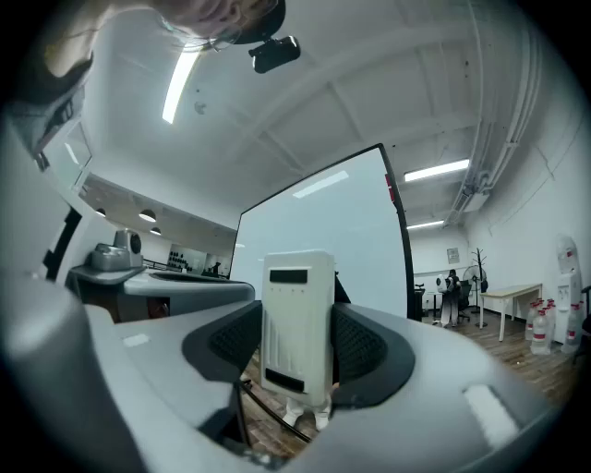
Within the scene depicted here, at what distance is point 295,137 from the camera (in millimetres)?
2699

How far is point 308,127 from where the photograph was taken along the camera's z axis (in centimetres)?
245.4

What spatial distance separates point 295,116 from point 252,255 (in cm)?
279.7

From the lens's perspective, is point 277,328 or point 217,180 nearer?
point 277,328

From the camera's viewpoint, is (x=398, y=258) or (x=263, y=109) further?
(x=263, y=109)

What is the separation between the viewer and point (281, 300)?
0.091 metres

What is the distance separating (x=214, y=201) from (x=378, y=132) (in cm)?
404.9

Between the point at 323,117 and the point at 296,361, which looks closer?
the point at 296,361

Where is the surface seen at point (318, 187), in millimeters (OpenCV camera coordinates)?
(113, -233, 685)

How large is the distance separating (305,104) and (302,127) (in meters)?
0.474

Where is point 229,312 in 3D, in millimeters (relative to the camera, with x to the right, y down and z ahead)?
(-40, 48, 73)

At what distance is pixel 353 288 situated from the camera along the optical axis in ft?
1.457

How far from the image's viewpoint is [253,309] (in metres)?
0.087

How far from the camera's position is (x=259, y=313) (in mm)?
93

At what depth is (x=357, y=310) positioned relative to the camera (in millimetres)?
73

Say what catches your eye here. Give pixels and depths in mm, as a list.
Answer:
- white eraser [297,328]: 81 mm

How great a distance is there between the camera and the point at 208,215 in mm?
2994

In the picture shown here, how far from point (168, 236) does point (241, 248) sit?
305.33 inches
